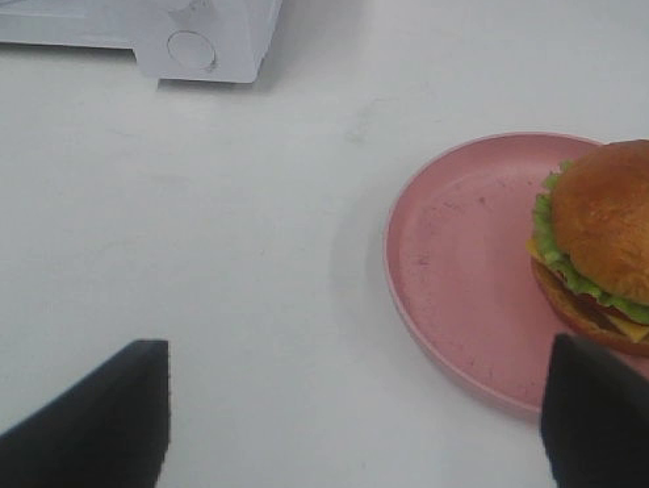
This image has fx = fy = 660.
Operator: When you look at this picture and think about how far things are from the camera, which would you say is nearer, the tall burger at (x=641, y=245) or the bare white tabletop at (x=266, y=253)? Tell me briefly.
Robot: The tall burger is in front.
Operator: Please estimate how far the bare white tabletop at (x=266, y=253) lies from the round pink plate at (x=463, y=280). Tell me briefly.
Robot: My estimate is 12.9 cm.
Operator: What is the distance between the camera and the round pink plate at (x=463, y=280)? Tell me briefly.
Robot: Somewhere near 40.1 cm.
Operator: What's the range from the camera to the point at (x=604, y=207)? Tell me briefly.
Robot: The camera is 32.5 cm from the point at (x=604, y=207).
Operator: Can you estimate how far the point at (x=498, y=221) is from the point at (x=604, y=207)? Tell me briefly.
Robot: About 10.6 cm apart.
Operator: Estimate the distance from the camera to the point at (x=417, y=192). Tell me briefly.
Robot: It's roughly 43.0 cm from the lens.
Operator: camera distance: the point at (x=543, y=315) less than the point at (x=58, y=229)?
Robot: Yes
